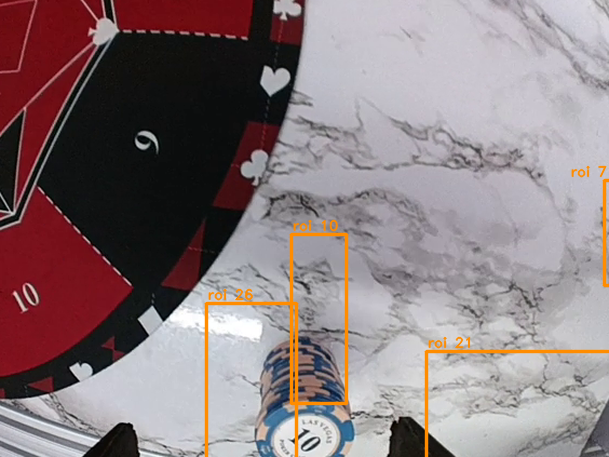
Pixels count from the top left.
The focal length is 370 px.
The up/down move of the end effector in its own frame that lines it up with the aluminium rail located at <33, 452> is 13.6 cm down.
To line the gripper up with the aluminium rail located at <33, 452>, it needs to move 16.8 cm left.
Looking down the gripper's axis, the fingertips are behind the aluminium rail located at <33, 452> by 6.7 cm.
